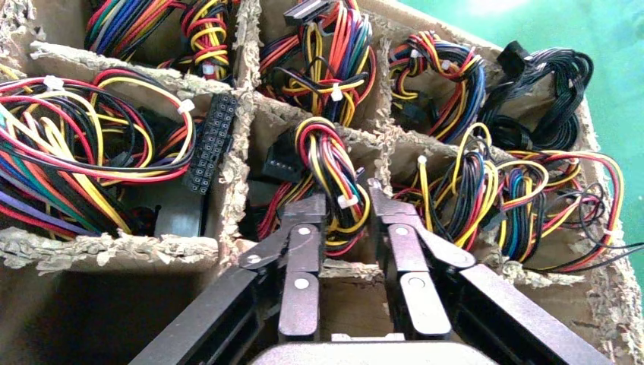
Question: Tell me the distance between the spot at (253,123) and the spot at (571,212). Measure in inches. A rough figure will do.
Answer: about 9 inches

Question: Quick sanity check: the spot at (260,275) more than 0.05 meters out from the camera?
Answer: yes

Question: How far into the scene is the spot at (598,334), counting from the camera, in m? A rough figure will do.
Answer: about 0.24 meters

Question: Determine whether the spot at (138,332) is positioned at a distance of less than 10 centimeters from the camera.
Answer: no

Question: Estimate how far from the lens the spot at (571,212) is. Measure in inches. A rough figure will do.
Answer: about 9 inches

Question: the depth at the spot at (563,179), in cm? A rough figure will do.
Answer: about 27 centimeters

